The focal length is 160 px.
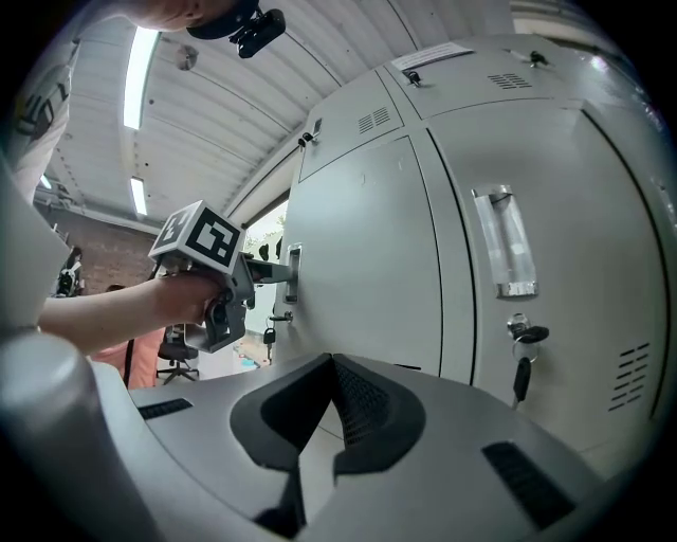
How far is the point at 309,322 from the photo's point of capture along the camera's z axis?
233 mm

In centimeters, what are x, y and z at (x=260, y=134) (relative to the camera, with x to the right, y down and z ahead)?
(-80.8, -150.4, 129.7)

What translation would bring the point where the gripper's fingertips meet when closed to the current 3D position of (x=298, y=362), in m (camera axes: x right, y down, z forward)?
(-0.016, 0.001, -0.015)

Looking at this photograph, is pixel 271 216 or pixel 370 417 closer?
pixel 370 417

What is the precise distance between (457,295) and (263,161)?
2.251m

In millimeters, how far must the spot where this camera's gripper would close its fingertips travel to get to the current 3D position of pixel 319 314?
118

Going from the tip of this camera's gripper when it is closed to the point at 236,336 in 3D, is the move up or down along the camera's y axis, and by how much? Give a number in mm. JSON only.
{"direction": "down", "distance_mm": 24}

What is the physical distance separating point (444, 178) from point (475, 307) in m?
0.142

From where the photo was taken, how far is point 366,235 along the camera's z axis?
0.201 m

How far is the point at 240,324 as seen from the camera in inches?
7.38

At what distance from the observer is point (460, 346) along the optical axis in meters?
0.113

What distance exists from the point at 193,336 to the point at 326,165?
373mm

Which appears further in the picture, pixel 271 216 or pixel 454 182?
pixel 271 216

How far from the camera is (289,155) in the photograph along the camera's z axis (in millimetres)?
1412

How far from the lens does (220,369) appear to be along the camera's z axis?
112.1cm

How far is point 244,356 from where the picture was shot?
1.588 m

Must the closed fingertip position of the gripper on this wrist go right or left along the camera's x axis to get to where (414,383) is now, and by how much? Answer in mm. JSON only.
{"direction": "right", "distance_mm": 44}

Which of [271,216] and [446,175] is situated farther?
[271,216]

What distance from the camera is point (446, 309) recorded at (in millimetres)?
127

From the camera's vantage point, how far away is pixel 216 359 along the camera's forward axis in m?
1.120

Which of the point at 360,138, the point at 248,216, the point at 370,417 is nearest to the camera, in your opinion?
the point at 370,417

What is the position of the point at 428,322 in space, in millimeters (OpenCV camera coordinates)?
(87, 44, 136)

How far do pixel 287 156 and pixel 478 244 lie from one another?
191.5 centimetres

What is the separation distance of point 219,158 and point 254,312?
6.460 ft

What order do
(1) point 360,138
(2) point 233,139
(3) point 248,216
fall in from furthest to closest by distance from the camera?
1. (3) point 248,216
2. (2) point 233,139
3. (1) point 360,138

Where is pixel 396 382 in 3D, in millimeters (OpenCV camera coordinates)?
(29, 52, 67)

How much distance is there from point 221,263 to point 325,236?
0.501 ft
